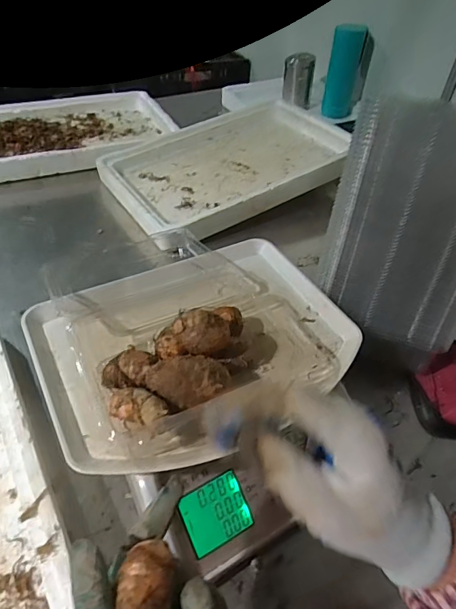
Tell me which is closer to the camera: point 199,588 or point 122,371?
point 199,588

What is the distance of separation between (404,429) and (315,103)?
3.375ft

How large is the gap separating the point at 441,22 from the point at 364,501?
3.660ft

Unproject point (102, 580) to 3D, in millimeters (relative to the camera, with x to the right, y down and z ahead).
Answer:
(-66, 145, 224)

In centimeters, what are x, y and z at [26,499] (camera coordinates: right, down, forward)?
(-17.8, 17.2, 37.6)

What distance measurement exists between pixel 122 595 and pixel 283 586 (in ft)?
0.697

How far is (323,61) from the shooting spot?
1.350m

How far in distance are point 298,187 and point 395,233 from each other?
15.68 inches

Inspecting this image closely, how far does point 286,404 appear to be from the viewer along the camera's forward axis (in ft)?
0.744

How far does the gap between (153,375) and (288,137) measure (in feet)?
2.552

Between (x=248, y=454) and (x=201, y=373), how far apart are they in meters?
0.119

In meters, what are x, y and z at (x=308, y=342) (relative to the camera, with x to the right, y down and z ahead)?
(0.083, 0.039, 0.436)

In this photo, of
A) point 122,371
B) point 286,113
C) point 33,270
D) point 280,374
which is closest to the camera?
point 122,371

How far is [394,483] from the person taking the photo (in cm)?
22.5

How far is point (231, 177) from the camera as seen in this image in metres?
0.848

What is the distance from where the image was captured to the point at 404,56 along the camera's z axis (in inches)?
42.34

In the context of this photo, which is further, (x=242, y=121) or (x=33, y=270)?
(x=242, y=121)

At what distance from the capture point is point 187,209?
30.60 inches

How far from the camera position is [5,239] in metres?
0.720

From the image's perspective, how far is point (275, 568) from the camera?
38.4cm

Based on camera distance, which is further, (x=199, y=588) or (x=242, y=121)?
(x=242, y=121)

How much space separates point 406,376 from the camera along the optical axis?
21.52 inches

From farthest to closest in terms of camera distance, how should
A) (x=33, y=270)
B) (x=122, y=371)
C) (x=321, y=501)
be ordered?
(x=33, y=270) → (x=122, y=371) → (x=321, y=501)
